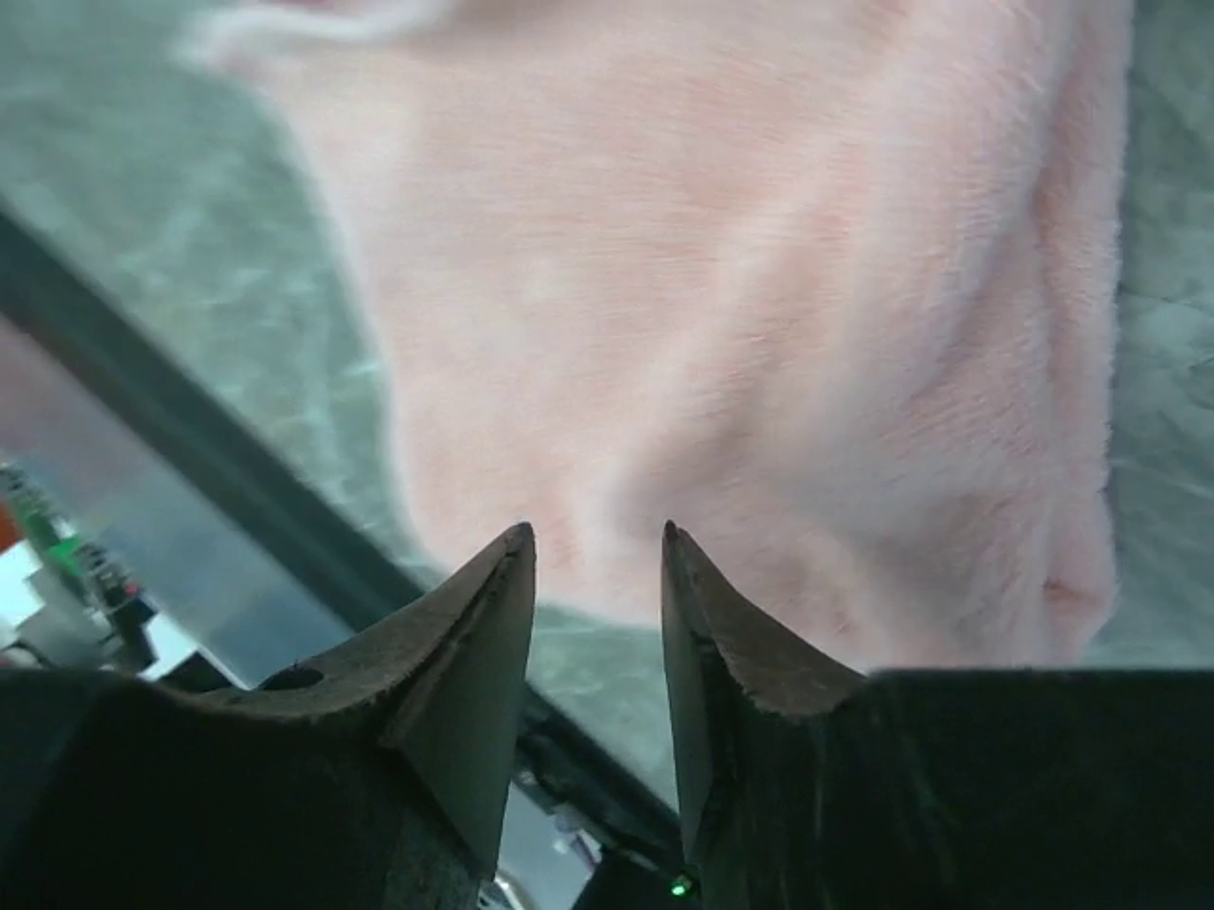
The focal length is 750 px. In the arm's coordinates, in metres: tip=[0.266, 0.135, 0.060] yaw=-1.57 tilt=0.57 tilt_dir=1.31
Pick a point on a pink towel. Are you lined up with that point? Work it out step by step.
Pink towel: pixel (752, 273)
Where the gripper would land: (707, 412)
Gap right in the image ≈ 0.005 m
Gap up in the image ≈ 0.036 m
Image right, in the arm's axes = (cos(yaw), sin(yaw)) = (cos(-1.57), sin(-1.57)) = (0.001, -1.000)
Image up, in the arm's axes = (-sin(yaw), cos(yaw)) = (1.000, 0.001)
Move = gap right * image right + gap up * image up = 0.005 * (0.001, -1.000) + 0.036 * (1.000, 0.001) = (0.036, -0.005) m
New position = tip + move = (0.266, 0.135) + (0.036, -0.005) = (0.302, 0.130) m
Length of the move = sqrt(0.036^2 + (-0.005)^2) = 0.036 m
Lined up (within 0.02 m)? 0.036 >= 0.02, so no
